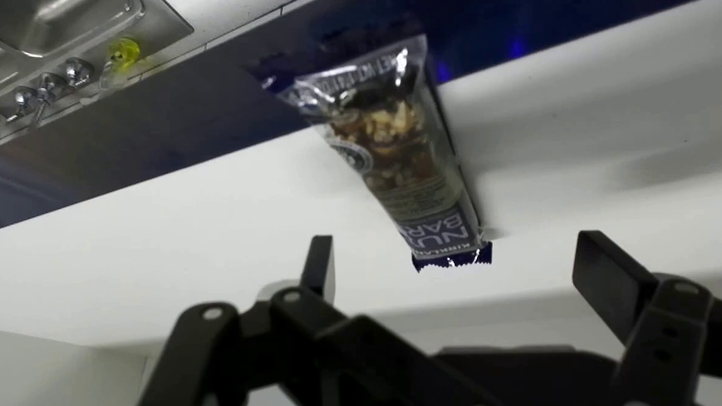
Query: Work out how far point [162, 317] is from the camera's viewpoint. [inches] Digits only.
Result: 15.4
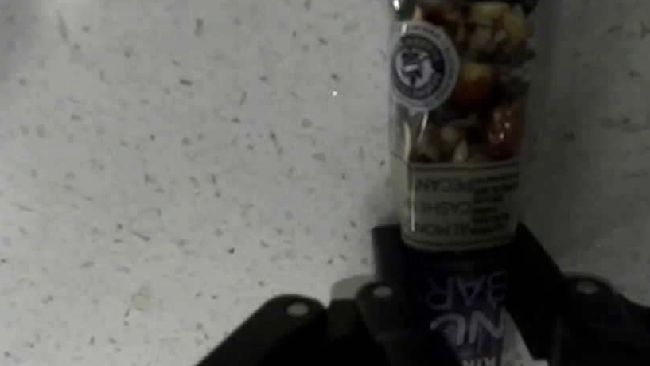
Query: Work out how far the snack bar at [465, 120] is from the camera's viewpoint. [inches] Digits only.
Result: 5.2
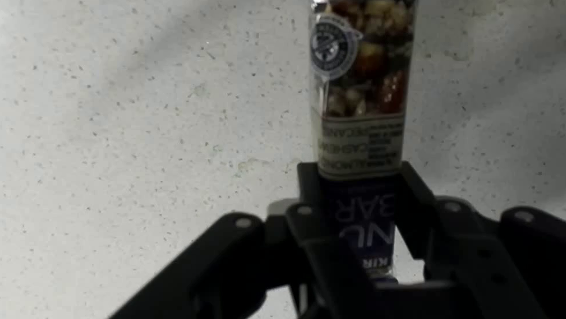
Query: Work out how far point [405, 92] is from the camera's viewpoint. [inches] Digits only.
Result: 5.5
